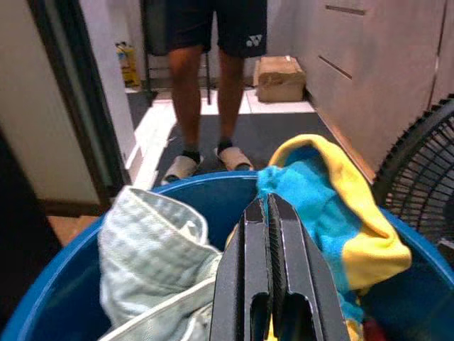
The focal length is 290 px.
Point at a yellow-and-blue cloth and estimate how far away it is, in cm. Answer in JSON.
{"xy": [311, 173], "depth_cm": 28.8}
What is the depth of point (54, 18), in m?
0.81
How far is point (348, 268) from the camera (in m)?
0.25
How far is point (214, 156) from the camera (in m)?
1.43
